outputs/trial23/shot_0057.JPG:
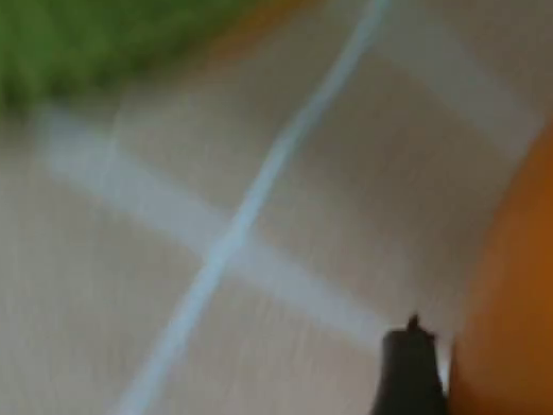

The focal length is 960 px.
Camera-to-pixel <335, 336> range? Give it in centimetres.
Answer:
Approx. 19.1 centimeters
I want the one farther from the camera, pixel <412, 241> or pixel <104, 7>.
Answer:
Pixel <412, 241>
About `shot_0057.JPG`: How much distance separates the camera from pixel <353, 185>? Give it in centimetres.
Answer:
Approx. 18.7 centimeters
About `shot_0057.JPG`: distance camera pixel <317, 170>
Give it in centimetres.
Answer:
Approx. 18.4 centimeters
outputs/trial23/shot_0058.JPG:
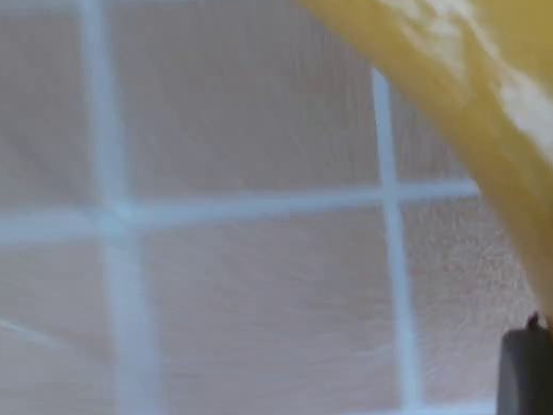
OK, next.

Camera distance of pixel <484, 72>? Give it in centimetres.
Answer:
Approx. 9.0 centimeters
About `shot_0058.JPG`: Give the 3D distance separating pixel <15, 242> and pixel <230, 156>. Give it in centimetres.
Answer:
Approx. 4.4 centimeters
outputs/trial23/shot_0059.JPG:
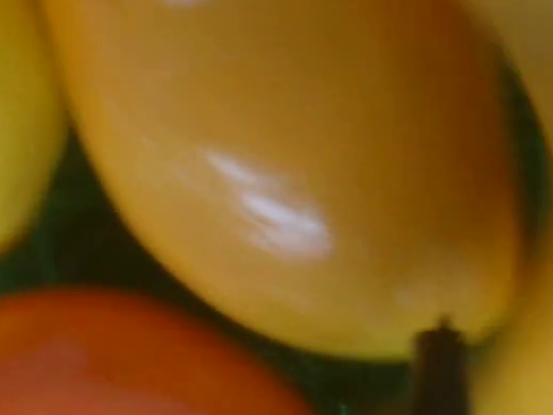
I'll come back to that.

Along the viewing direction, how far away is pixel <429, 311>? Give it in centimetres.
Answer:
Approx. 13.8 centimeters
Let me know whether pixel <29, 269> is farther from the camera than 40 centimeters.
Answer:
No
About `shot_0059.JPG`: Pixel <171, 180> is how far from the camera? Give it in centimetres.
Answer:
Approx. 13.4 centimeters
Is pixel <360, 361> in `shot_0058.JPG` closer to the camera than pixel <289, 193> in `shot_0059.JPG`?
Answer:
No
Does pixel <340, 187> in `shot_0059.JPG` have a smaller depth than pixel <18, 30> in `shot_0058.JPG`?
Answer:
Yes
